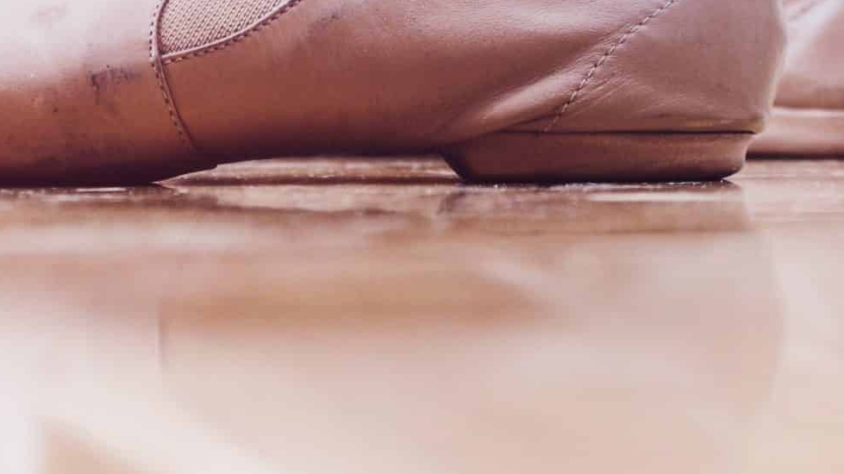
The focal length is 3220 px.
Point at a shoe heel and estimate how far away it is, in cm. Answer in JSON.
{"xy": [597, 159], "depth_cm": 63.5}
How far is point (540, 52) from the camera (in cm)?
62.1
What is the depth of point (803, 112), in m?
0.747
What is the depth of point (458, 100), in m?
0.622
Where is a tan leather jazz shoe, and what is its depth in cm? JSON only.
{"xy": [320, 20], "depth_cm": 61.7}
